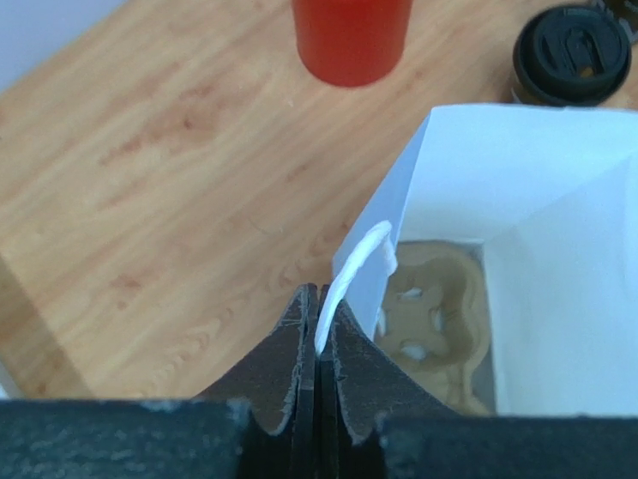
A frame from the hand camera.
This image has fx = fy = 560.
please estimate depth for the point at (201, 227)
0.508 m.
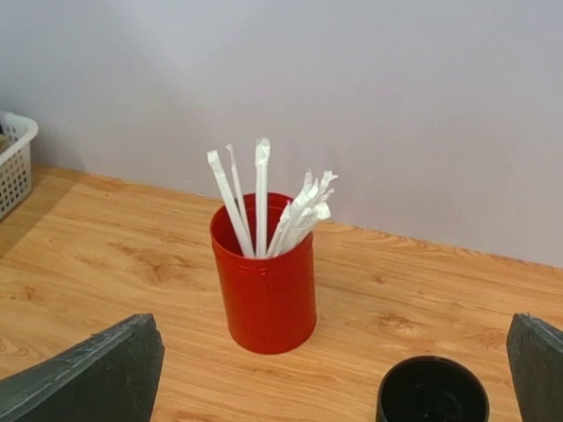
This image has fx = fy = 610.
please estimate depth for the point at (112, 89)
0.860 m.
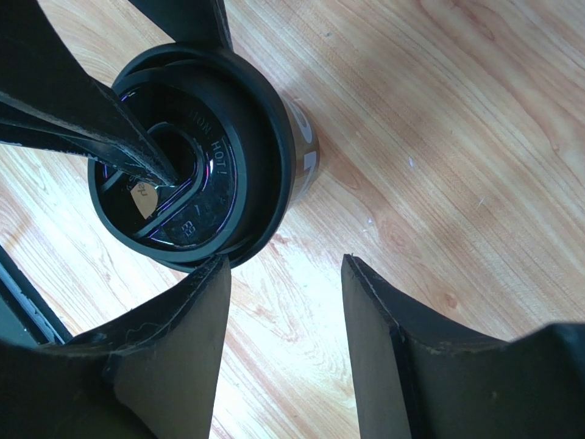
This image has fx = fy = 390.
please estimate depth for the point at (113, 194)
0.152 m.
